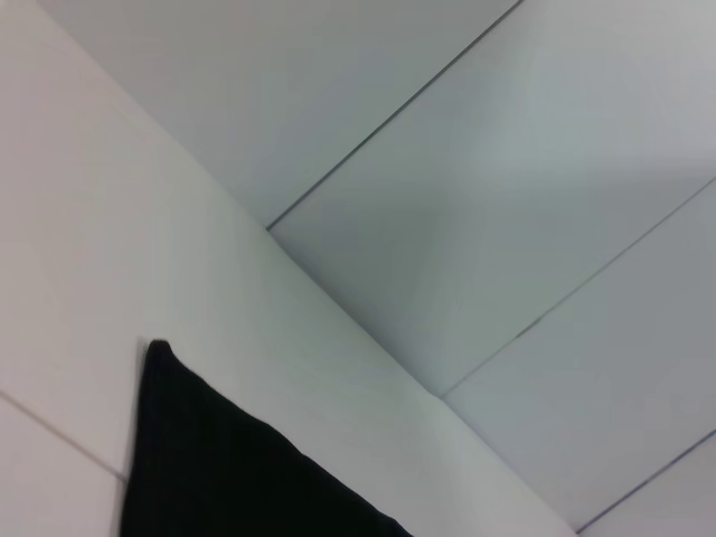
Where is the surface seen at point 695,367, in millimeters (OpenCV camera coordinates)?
(524, 143, 1045)

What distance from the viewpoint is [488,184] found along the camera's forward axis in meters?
0.90

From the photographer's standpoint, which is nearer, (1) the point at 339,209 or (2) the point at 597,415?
(1) the point at 339,209

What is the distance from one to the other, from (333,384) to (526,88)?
458 mm

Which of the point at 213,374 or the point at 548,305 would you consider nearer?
the point at 213,374

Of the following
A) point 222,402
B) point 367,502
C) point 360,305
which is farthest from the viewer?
point 360,305

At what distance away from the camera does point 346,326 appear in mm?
874

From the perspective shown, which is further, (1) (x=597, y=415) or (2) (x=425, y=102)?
(1) (x=597, y=415)

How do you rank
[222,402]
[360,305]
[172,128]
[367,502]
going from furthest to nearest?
[360,305], [172,128], [367,502], [222,402]

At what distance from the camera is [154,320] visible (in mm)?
459

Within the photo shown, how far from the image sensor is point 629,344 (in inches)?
40.21

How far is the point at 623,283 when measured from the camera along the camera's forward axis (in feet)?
3.23

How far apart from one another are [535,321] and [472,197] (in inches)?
8.70

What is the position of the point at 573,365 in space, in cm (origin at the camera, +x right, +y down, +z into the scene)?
(33.4, 13.8, 102.7)

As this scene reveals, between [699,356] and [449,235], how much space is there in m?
0.45

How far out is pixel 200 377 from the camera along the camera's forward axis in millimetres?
446

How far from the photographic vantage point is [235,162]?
2.723 feet

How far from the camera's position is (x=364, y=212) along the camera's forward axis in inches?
35.15

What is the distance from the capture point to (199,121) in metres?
0.80

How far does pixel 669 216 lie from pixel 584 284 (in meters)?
0.15

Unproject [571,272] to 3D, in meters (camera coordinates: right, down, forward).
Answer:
(0.313, -0.001, 0.969)

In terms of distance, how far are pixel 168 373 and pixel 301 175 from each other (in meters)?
0.47

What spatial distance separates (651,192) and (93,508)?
0.85 m
